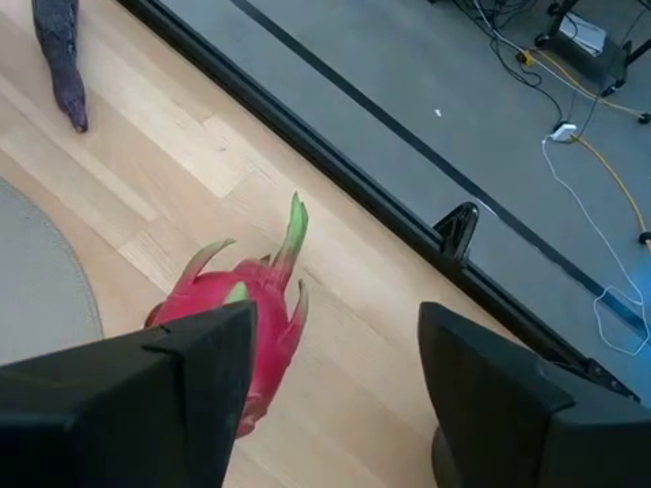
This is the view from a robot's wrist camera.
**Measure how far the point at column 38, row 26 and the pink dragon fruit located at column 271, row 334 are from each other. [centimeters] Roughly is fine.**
35

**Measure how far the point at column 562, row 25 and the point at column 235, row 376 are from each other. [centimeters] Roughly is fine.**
308

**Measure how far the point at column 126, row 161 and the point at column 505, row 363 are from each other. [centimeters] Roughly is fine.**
35

